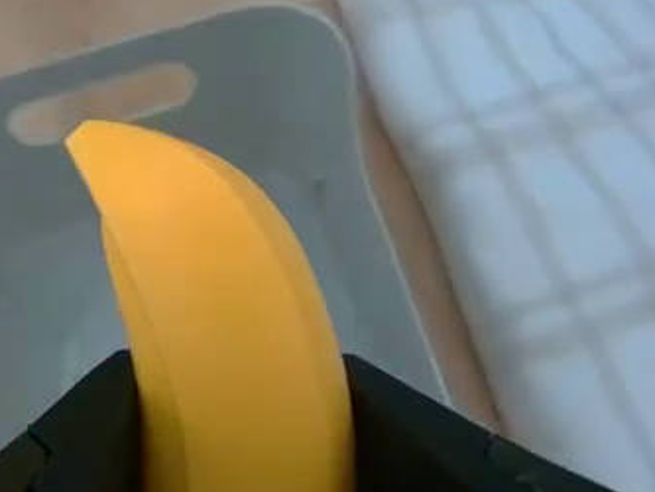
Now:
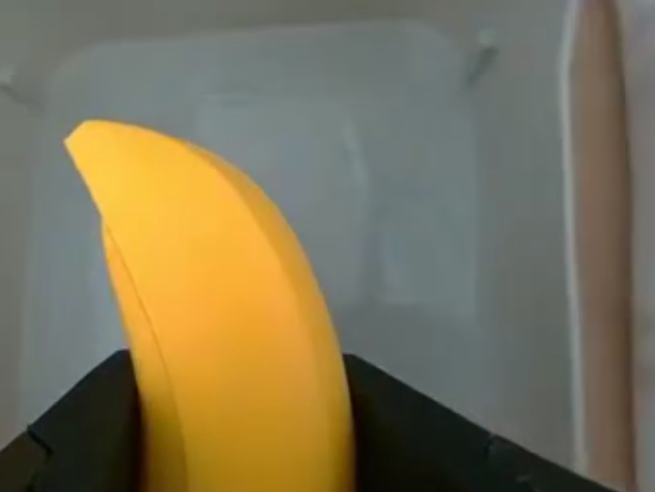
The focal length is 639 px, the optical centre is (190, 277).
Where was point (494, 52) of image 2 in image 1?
[323, 182]
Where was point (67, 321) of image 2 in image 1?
hidden
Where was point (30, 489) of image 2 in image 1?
on the gripper
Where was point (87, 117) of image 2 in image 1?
[42, 288]
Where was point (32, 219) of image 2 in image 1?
[14, 376]
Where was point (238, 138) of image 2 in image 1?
hidden
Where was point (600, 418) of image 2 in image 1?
[473, 408]
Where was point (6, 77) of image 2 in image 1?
out of view
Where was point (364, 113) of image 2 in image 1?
hidden
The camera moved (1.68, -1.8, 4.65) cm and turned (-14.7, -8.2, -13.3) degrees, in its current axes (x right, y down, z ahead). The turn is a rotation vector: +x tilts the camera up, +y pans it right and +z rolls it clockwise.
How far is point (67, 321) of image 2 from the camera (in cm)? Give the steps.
In image 1: hidden, so can't triangulate
Depth by eye ≈ 18.2 cm
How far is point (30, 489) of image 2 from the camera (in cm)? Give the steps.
In image 1: it moves with the camera, so can't triangulate
Depth by eye ≈ 6.2 cm
